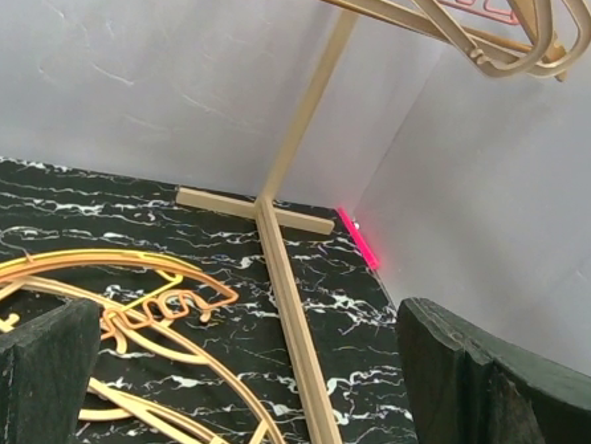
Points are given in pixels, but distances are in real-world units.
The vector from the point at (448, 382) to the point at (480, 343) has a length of 1.2 centimetres.
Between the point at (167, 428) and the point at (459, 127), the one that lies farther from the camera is the point at (459, 127).
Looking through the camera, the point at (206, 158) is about 85.9 centimetres away.
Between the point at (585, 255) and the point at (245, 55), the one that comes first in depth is the point at (585, 255).
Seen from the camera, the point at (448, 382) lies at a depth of 11.0 centimetres.
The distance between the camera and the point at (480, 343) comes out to 10.3 centimetres.
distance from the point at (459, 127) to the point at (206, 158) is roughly 40.0 centimetres
